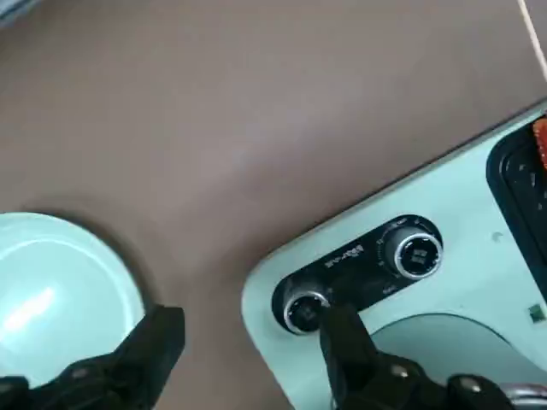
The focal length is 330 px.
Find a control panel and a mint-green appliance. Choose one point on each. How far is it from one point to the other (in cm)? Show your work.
Control panel: pixel (358, 272), depth ≈ 22.8 cm
Mint-green appliance: pixel (466, 223), depth ≈ 22.5 cm
Difference in the image plane ≈ 8.1 cm
Depth difference = 22.8 − 22.5 = 0.3 cm
Straight-line distance = √(difference in the image plane² + depth difference²) = √(8.1² + 0.3²) = 8.1 cm
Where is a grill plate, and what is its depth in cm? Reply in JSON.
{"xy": [525, 196], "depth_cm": 22.3}
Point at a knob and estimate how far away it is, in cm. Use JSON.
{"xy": [417, 254], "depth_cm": 20.9}
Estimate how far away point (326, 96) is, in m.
0.277
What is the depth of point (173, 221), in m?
0.292
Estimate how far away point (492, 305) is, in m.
0.233
